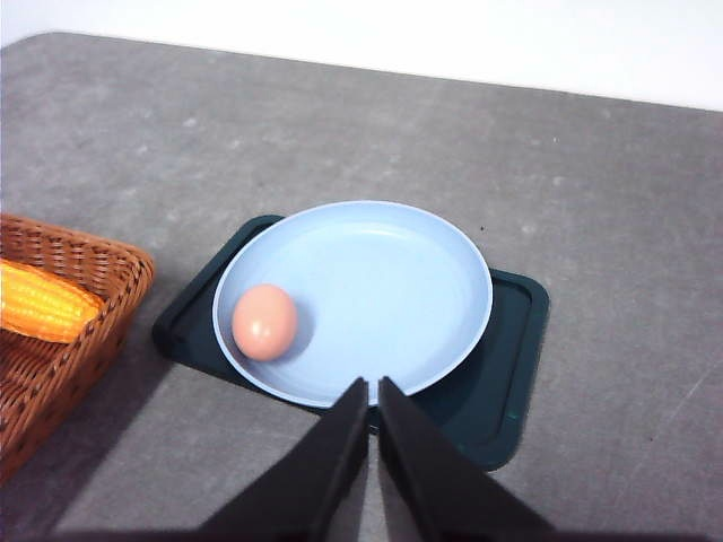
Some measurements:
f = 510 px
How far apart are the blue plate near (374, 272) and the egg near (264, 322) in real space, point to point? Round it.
4 inches

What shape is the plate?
Round

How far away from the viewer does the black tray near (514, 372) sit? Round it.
13 inches

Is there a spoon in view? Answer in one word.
No

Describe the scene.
A pale blue plate holding a pinkish-brown egg rests on a dark tray on a grey surface. At the left edge is part of a brown woven basket with a yellow corn cob in it. Dark gripper fingers reach in from the bottom.

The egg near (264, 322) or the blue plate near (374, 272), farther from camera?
the blue plate

